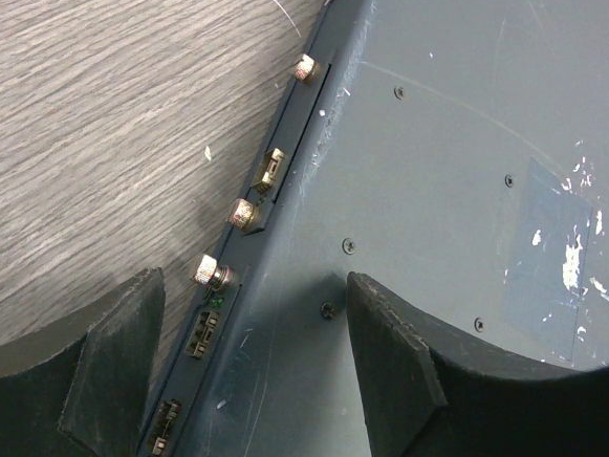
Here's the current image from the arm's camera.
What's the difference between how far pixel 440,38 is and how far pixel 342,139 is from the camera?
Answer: The gap is 1.4 inches.
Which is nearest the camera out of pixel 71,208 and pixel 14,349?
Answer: The nearer one is pixel 14,349.
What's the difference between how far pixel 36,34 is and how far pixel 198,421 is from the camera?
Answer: 1.0 inches farther.
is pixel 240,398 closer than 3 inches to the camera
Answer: no
